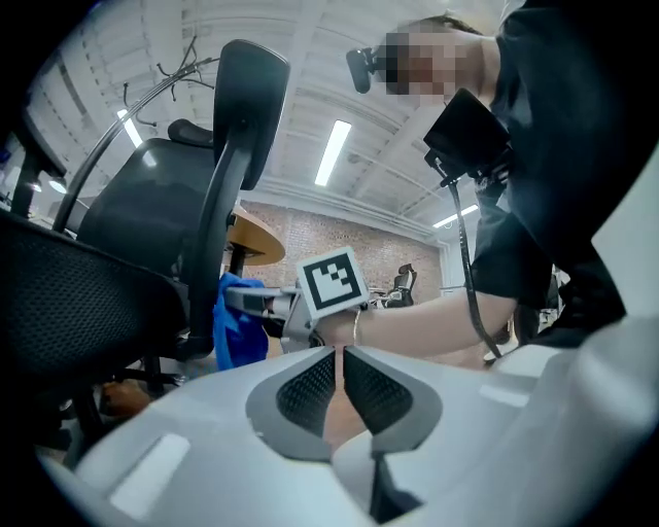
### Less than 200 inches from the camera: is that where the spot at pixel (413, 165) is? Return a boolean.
True

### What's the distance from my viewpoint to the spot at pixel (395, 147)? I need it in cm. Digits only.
193.7

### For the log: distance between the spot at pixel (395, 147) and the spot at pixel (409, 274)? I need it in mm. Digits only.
2010

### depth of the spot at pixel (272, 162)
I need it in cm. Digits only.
247.9

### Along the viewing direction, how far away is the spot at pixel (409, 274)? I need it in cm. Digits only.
237.2

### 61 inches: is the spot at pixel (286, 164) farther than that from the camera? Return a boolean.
True

